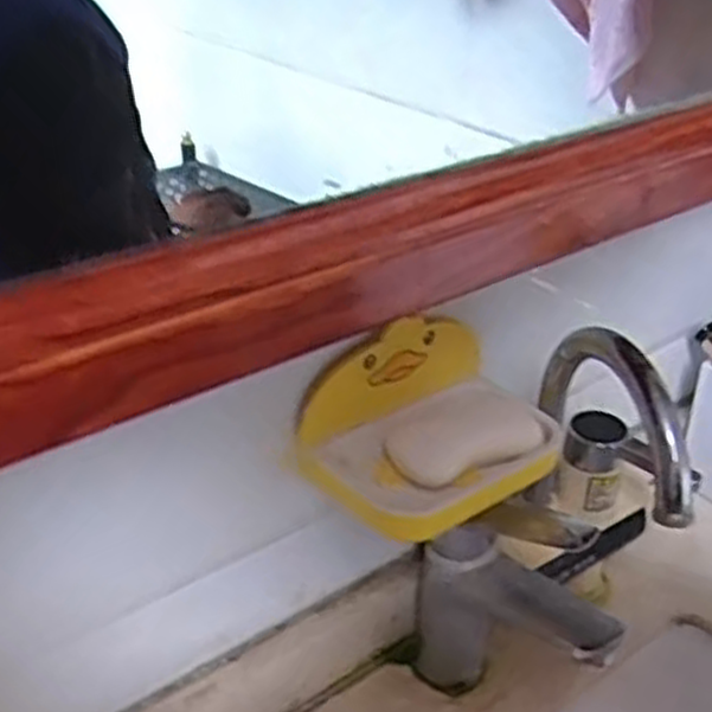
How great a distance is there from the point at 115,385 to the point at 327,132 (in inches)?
55.56

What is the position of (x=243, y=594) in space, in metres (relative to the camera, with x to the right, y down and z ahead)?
(-0.067, 0.143, 0.551)

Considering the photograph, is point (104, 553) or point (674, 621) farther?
point (674, 621)

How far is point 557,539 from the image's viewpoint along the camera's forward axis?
51.8cm

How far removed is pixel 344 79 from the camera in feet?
4.912

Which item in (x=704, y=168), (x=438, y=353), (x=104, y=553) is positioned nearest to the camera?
(x=704, y=168)

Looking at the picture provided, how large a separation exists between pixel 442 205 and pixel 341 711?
0.391m

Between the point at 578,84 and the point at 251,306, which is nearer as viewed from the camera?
the point at 251,306

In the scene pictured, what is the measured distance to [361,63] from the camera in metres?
1.451

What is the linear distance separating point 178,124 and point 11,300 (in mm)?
1708

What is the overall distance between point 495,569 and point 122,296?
356 millimetres

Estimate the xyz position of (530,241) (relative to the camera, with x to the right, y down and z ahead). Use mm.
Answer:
(70, -46, 370)

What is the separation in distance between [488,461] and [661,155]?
0.635 ft

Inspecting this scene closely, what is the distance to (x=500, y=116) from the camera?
50.83 inches

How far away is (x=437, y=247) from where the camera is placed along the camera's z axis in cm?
33.8

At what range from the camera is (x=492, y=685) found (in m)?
0.609

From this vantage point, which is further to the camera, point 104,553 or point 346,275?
point 104,553

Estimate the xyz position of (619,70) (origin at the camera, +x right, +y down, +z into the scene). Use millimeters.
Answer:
(277, -299, 980)

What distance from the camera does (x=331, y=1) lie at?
1430mm

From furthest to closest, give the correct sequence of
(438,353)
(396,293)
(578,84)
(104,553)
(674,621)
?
1. (578,84)
2. (674,621)
3. (438,353)
4. (104,553)
5. (396,293)

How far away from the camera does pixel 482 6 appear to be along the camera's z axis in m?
1.228

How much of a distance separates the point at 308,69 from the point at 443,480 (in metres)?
1.173

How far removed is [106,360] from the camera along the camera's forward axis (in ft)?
0.889
